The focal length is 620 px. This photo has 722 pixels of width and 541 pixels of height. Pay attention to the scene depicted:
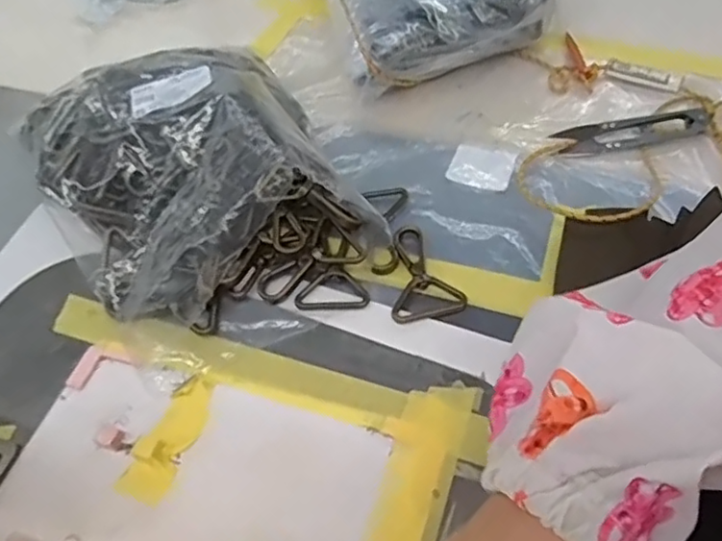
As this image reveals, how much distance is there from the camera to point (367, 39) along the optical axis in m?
0.437

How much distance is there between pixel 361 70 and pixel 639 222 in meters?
0.213

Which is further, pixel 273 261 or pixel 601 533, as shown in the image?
pixel 273 261

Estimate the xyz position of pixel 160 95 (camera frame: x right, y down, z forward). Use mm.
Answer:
(-120, -105, 391)

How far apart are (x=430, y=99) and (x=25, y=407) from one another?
32.3 centimetres

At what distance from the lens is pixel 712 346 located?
0.666ft

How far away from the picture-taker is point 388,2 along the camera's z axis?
1.421 ft

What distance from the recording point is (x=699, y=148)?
0.395 meters

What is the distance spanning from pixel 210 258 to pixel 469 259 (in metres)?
0.153

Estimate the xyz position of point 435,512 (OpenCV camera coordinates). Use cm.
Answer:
(3.5, 11.3, 28.5)

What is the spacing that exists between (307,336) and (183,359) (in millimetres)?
68

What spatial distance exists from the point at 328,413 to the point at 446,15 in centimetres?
28.1

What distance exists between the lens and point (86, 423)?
34.0 centimetres

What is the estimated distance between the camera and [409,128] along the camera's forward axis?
440 millimetres

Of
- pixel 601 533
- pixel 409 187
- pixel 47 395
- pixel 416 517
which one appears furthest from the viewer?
pixel 409 187

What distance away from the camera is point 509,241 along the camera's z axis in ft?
1.213

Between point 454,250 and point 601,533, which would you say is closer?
point 601,533

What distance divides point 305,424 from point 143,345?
10.6 centimetres

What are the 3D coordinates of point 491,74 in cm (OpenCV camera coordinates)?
(10.0, -14.9, 46.8)

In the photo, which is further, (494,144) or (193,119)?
(494,144)

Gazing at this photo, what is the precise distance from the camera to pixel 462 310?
1.140ft

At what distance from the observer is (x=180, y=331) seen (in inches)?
14.14

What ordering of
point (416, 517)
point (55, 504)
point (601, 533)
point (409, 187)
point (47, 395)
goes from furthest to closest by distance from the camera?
1. point (409, 187)
2. point (47, 395)
3. point (55, 504)
4. point (416, 517)
5. point (601, 533)
